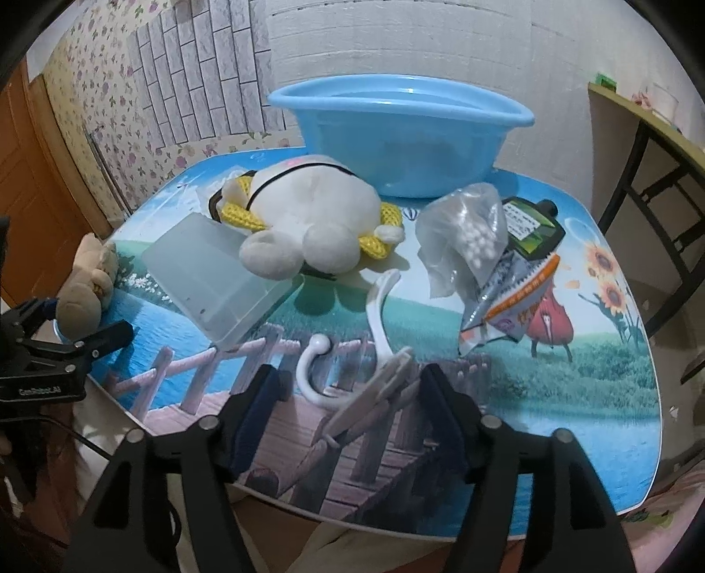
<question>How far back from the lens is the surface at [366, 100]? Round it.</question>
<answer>0.13 m</answer>
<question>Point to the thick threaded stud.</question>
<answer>thick threaded stud not visible</answer>
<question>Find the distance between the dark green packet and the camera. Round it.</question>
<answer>0.16 m</answer>
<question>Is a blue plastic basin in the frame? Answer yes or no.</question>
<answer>yes</answer>
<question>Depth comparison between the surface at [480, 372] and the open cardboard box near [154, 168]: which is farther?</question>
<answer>not visible</answer>
